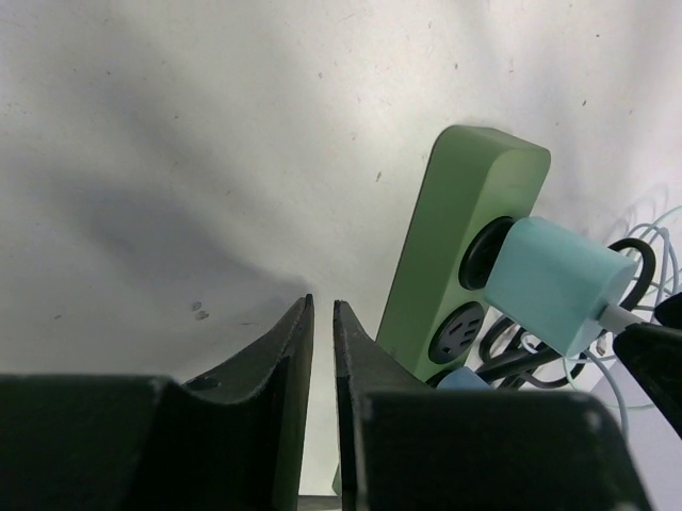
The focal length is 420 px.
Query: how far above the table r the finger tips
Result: 0.022 metres
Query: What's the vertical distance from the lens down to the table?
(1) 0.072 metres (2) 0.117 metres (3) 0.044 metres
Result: 2
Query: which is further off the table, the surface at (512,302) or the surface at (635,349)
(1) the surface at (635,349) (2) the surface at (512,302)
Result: 1
